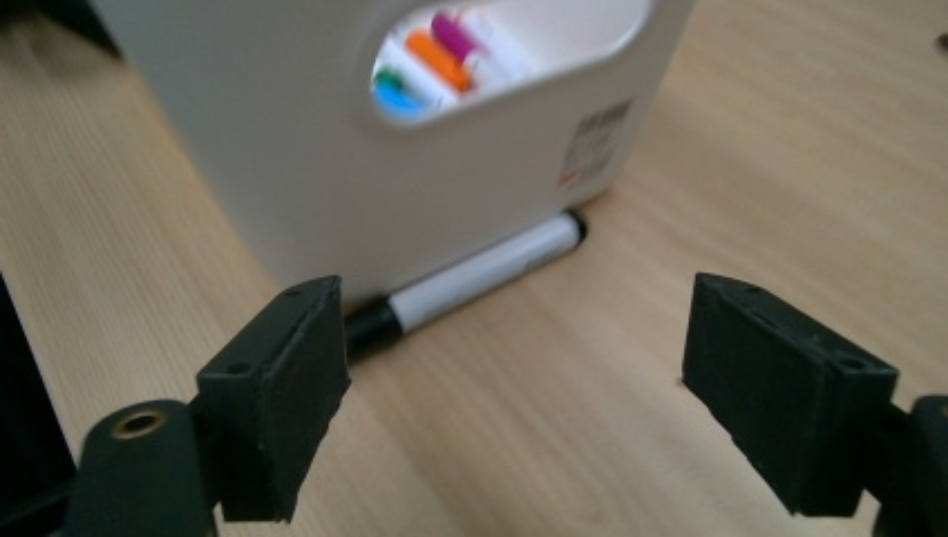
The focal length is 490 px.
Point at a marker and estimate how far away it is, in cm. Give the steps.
Pixel: (423, 300)
Opposite edges: (455, 264), (472, 298)
Apparent size = √((472 - 455)² + (298 - 264)²) = 38 px
Actual size ≈ 1.4 cm
Depth = focal length × actual size / apparent size = 490 × 1.4 / 38 = 18.1 cm
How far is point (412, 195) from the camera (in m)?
0.142
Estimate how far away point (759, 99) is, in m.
0.277
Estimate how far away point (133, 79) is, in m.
0.264
